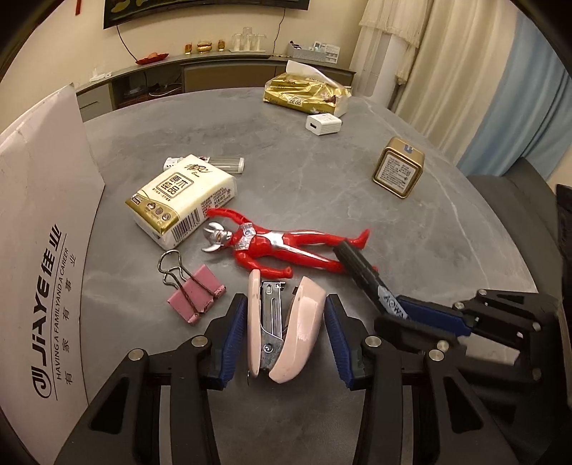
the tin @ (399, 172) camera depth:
200 mm
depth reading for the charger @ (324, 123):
260 mm
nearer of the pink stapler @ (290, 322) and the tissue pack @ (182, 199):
the pink stapler
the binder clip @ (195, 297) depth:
117 mm
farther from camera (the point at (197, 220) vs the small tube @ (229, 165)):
the small tube @ (229, 165)
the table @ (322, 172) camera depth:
220 mm
